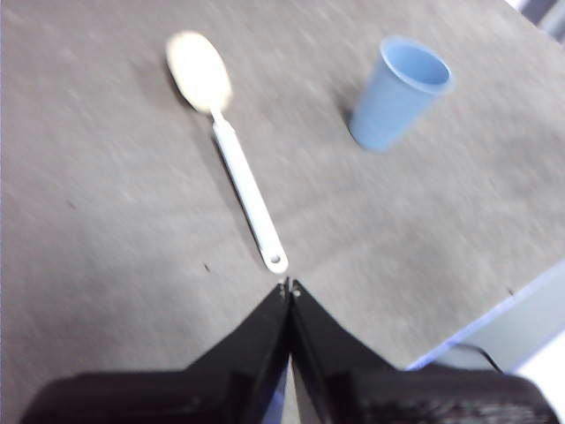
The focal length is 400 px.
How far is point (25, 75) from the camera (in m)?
0.391
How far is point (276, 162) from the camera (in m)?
0.427
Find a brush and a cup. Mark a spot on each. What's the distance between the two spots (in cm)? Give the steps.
Brush: at (231, 150), depth ≈ 39.2 cm
Cup: at (399, 93), depth ≈ 43.2 cm
Difference across the image ≈ 18.7 cm
Depth difference = 43.2 - 39.2 = 4.0 cm
Straight-line distance = sqrt(difference across the image^2 + depth difference^2) = sqrt(18.7^2 + 4.0^2) = 19.1 cm
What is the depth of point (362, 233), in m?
0.409
